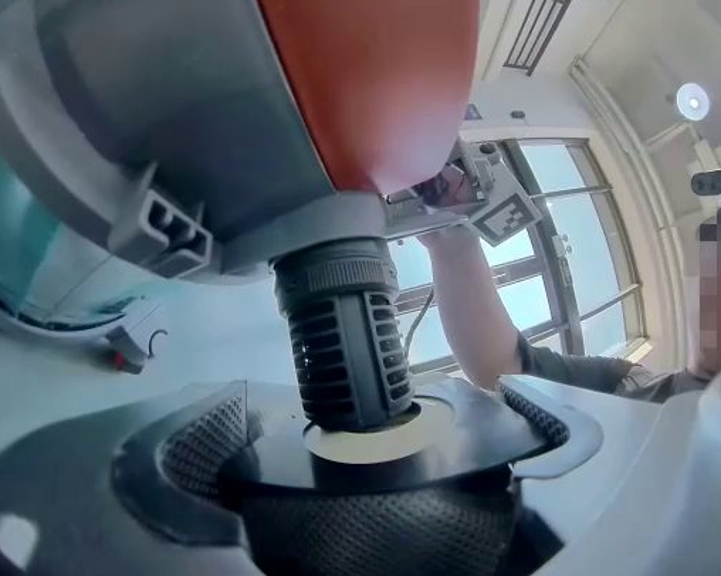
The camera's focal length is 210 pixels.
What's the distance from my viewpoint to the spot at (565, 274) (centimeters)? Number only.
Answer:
194.5
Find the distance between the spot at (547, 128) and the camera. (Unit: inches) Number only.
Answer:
74.3
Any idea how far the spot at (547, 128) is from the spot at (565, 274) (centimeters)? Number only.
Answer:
207.7
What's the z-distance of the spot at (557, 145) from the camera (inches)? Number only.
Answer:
82.9
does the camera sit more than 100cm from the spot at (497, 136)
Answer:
yes
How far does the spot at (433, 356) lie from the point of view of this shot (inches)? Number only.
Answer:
88.1
